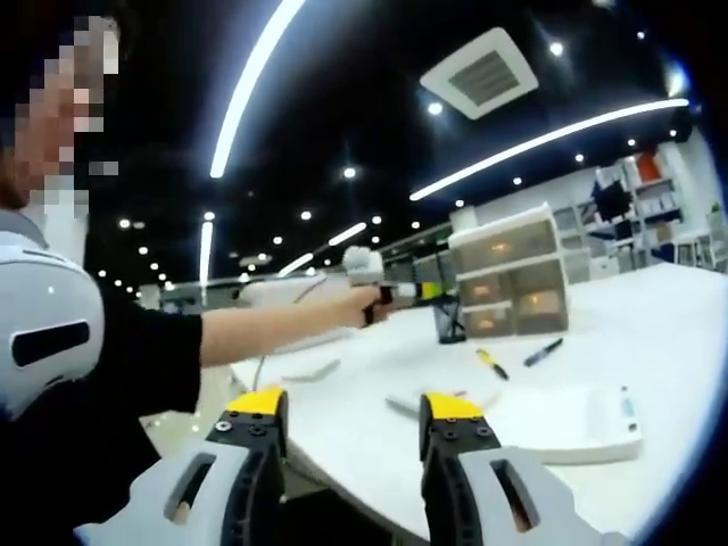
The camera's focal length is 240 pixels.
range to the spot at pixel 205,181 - 264.7 centimeters.
